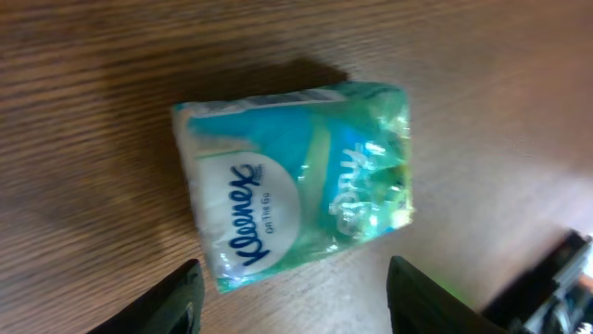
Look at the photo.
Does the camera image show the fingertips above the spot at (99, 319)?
Yes.
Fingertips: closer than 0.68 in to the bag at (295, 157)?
No.
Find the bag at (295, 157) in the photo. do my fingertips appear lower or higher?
Lower.
